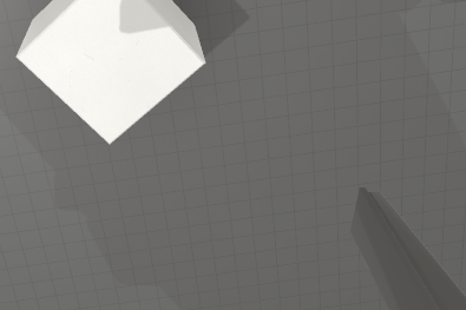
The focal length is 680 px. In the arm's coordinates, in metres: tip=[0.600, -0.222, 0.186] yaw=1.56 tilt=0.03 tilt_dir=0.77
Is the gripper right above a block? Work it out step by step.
Block: pixel (112, 44)
Spot straight below the gripper: (126, 43)
Offset right in the picture: about -0.005 m
Offset up in the picture: about 0.000 m
Picture right, in the arm's axes = (cos(yaw), sin(yaw)) = (cos(1.56), sin(1.56)) = (0.011, 1.000)
Picture up, in the arm's axes = (-sin(yaw), cos(yaw)) = (-1.000, 0.011)
Move = offset right * picture right + offset up * picture up = -0.005 * (0.011, 1.000) + 0.000 * (-1.000, 0.011) = (0.000, -0.005) m
New position = tip + move = (0.600, -0.222) + (0.000, -0.005) = (0.600, -0.227) m
Distance to move = sqrt(0.000^2 + (-0.005)^2) = 0.005 m
Lined up (within 0.02 m)? 0.005 < 0.02, so yes
